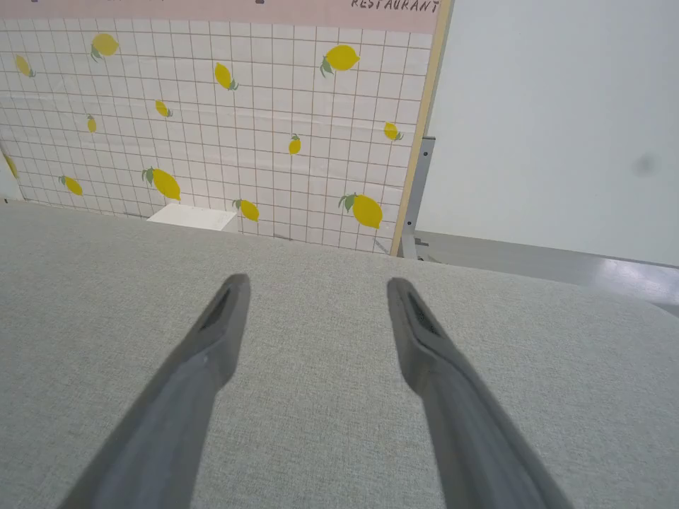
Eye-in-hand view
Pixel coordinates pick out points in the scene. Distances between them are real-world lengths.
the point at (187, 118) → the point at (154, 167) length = 19.5 centimeters.
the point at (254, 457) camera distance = 21.6 centimeters.
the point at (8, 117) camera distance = 94.5 centimeters.
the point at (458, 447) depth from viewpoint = 6.4 centimeters.
